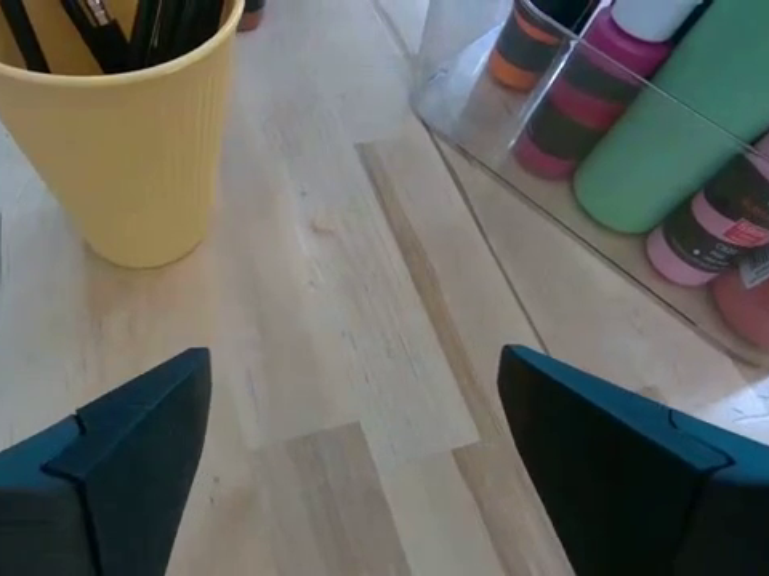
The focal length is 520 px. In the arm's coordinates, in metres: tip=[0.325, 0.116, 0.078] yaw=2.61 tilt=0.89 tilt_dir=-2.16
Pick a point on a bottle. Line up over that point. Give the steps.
Bottle: pixel (755, 200)
Where the gripper would land: (331, 466)
Offset right in the image ~ 0.164 m
Offset up in the image ~ 0.093 m
Image right, in the arm's axes = (cos(yaw), sin(yaw)) = (cos(2.61), sin(2.61)) = (-0.862, 0.507)
Image up, in the arm's axes = (-sin(yaw), cos(yaw)) = (-0.507, -0.862)
Move = offset right * image right + offset up * image up = 0.164 * (-0.862, 0.507) + 0.093 * (-0.507, -0.862) = (-0.189, 0.003) m
Goal = tip + move = (0.325, 0.116) + (-0.189, 0.003) = (0.136, 0.119) m
Distance to move = sqrt((-0.189)**2 + 0.003**2) = 0.189 m
Already lined up (within 0.02 m)? 0.189 >= 0.02, so no
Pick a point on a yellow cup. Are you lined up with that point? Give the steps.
Yellow cup: pixel (117, 135)
Where the gripper would land: (331, 466)
Offset right in the image ~ -0.066 m
Offset up in the image ~ 0.067 m
Image right, in the arm's axes = (cos(yaw), sin(yaw)) = (cos(2.61), sin(2.61)) = (-0.862, 0.507)
Image up, in the arm's axes = (-sin(yaw), cos(yaw)) = (-0.507, -0.862)
Move = offset right * image right + offset up * image up = -0.066 * (-0.862, 0.507) + 0.067 * (-0.507, -0.862) = (0.023, -0.091) m
Goal = tip + move = (0.325, 0.116) + (0.023, -0.091) = (0.348, 0.025) m
Distance to move = sqrt(0.023**2 + (-0.091)**2) = 0.094 m
Lined up (within 0.02 m)? 0.094 >= 0.02, so no
